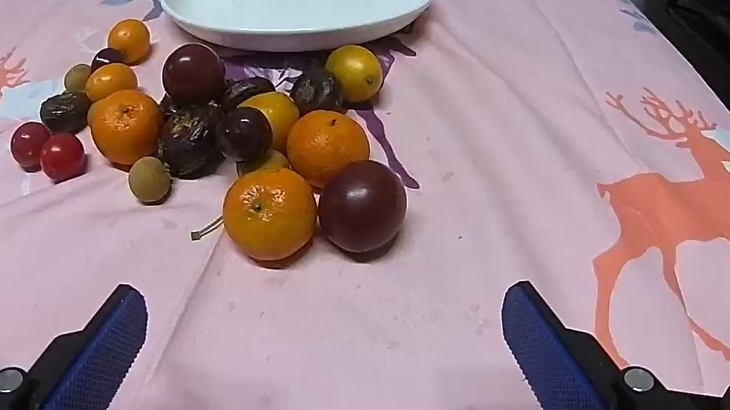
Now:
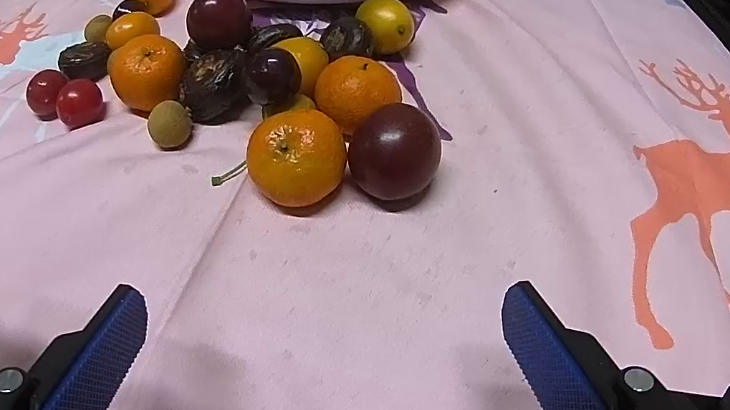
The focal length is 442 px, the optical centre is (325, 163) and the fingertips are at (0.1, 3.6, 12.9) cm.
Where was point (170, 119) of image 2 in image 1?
[149, 176]
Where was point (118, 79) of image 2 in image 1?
[98, 134]
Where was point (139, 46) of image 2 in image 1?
[117, 102]
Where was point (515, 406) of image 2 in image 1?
out of view
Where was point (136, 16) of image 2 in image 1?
[114, 67]
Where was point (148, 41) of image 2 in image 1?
[126, 96]
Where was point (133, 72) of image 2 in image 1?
[112, 129]
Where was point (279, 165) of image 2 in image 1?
[252, 223]
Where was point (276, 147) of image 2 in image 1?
[250, 206]
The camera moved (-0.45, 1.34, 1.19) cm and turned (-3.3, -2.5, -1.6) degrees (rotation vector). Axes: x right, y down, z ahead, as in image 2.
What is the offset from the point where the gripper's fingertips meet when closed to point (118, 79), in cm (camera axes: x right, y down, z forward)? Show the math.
Same point in image 1: (98, 134)
Lens distortion: too large to triangulate
Estimated depth ≈ 22.6 cm
Right of the camera ≈ -11.7 cm
Down from the camera ≈ -4.8 cm
Offset = (right, down, depth) - fingertips = (-11.7, -4.8, 22.6) - (0.1, 3.6, 12.9) = (-11.8, -8.4, 9.7) cm
Is that point where the fingertips would close? no
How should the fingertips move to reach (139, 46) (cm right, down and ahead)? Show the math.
Same point in image 1: (117, 102)
Lens distortion: too large to triangulate
Estimated depth ≈ 22.8 cm
Right of the camera ≈ -10.6 cm
Down from the camera ≈ -6.6 cm
Offset = (right, down, depth) - fingertips = (-10.6, -6.6, 22.8) - (0.1, 3.6, 12.9) = (-10.7, -10.2, 9.9) cm
Is that point where the fingertips would close? no
